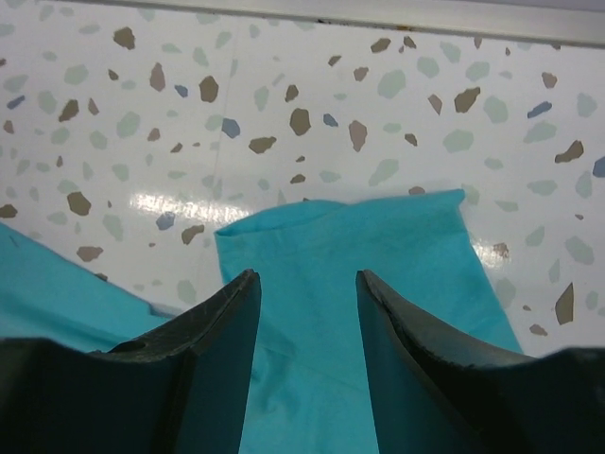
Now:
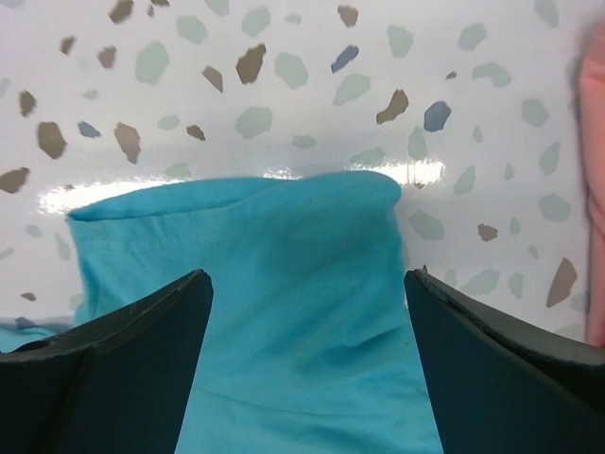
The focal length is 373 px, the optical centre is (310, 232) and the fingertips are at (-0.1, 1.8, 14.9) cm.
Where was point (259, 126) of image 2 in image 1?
[461, 145]
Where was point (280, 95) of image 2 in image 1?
[483, 125]
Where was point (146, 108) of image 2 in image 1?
[378, 114]
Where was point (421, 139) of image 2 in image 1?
[588, 181]
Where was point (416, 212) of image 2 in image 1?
[573, 238]
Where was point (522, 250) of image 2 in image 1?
out of view
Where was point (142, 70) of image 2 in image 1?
[383, 87]
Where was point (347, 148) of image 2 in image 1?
[526, 176]
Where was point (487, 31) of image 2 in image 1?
out of view
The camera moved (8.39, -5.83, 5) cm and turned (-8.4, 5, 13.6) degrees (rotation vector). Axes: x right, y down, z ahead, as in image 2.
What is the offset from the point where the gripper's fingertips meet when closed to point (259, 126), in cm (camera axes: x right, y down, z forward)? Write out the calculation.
Same point in image 1: (461, 145)
Lens distortion: small
Without the rotation = (461, 145) rotated by (8.4, -5, -13.6) degrees = (400, 58)
Disparity in x = 400 - 259 = 141 px
Pixels from centre = 400 - 310 = 90 px
Depth = (focal length · move right - pixels from centre · move ahead) / disparity = (373 · 8.39 - 90 · 5) / 141 = (3129.47 - 450) / 141 = 2679.47 / 141 = 19.0 cm
Right of the camera = (x - centre x) · depth / focal length = (259 - 310) · 19.0 / 373 = -2.6 cm
Down from the camera = (y - centre y) · depth / focal length = (126 - 232) · 19.0 / 373 = -5.4 cm
Offset = (right, down, depth) - fingertips = (-2.6, -5.4, 19.0) - (-0.1, 1.8, 14.9) = (-2.5, -7.2, 4.1) cm
Between the fingers? no
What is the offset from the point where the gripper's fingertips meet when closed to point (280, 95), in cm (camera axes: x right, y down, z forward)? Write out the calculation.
Same point in image 1: (483, 125)
Lens distortion: small
Without the rotation = (483, 125) rotated by (8.4, -5, -13.6) degrees = (418, 32)
Disparity in x = 418 - 280 = 138 px
Pixels from centre = 418 - 310 = 108 px
Depth = (focal length · move right - pixels from centre · move ahead) / disparity = (373 · 8.39 - 108 · 5) / 138 = (3129.47 - 540) / 138 = 2589.47 / 138 = 18.8 cm
Right of the camera = (x - centre x) · depth / focal length = (280 - 310) · 18.8 / 373 = -1.5 cm
Down from the camera = (y - centre y) · depth / focal length = (95 - 232) · 18.8 / 373 = -6.9 cm
Offset = (right, down, depth) - fingertips = (-1.5, -6.9, 18.8) - (-0.1, 1.8, 14.9) = (-1.4, -8.7, 3.9) cm
Between the fingers? no
